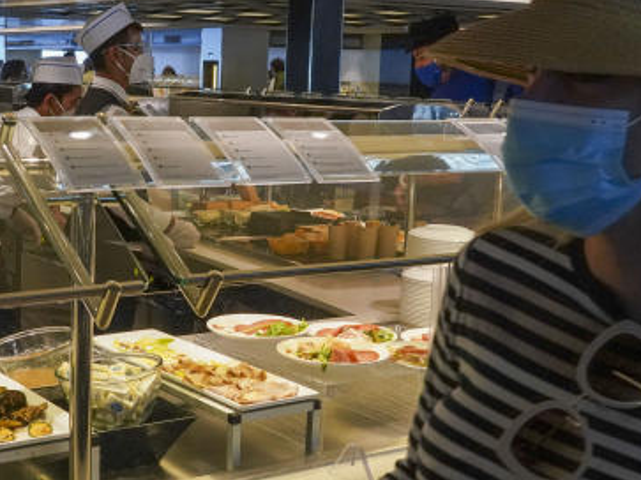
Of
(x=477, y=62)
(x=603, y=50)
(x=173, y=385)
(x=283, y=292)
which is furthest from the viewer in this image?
(x=283, y=292)

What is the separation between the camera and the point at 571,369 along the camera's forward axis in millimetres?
1242

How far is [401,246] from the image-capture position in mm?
2649

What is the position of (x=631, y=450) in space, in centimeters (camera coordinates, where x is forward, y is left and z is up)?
(115, -32, -22)

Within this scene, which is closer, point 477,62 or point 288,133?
point 477,62

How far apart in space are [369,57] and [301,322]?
74.9ft

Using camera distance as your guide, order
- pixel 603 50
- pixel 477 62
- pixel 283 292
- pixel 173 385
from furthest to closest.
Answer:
pixel 283 292
pixel 173 385
pixel 477 62
pixel 603 50

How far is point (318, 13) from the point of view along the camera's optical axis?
10831 mm

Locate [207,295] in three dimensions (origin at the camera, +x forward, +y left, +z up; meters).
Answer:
(1.91, 0.21, -0.10)

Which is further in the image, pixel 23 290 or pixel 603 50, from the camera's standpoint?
pixel 23 290

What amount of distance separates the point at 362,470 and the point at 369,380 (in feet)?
0.93

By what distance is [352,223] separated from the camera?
8.38 ft

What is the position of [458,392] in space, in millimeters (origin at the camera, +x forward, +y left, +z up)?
(1329, -166, -189)

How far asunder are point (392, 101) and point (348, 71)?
1876 centimetres

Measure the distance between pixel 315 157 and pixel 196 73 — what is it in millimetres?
26850

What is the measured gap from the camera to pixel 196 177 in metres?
2.03

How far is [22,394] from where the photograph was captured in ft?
6.70

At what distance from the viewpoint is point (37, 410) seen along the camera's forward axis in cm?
200

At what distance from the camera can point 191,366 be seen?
2418 millimetres

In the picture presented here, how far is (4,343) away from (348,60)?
23789mm

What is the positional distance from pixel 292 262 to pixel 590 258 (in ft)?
3.69

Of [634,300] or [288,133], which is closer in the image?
[634,300]

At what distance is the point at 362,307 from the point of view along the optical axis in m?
3.08
